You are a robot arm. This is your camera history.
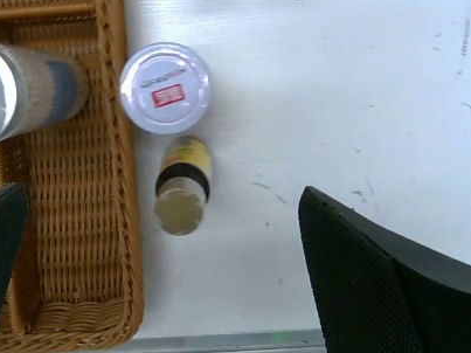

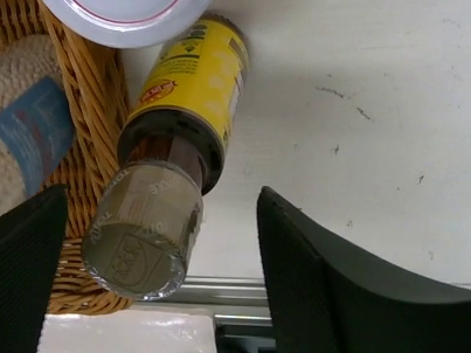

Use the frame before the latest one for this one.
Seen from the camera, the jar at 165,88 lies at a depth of 30 cm.
